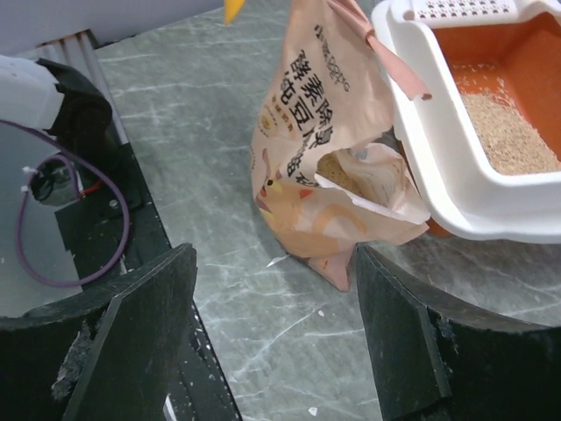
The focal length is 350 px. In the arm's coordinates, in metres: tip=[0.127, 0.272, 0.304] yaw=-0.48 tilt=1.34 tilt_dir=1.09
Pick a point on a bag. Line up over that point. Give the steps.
Bag: at (328, 104)
Going straight down, the gripper lands at: (288, 333)
Gap right in the picture ≈ 0.039 m
Gap up in the picture ≈ 0.172 m
Picture right, in the arm's axes = (cos(yaw), sin(yaw)) = (cos(-0.48), sin(-0.48)) = (0.887, -0.462)
Picture up, in the arm's axes = (-sin(yaw), cos(yaw)) = (0.462, 0.887)
Move = gap right × picture right + gap up × picture up = 0.039 × (0.887, -0.462) + 0.172 × (0.462, 0.887) = (0.114, 0.135) m
Target = tip + move = (0.127, 0.272) + (0.114, 0.135) = (0.241, 0.407) m
Length of the move = √(0.114² + 0.135²) = 0.177 m
Already lined up (within 0.02 m)? 0.177 ≥ 0.02, so no
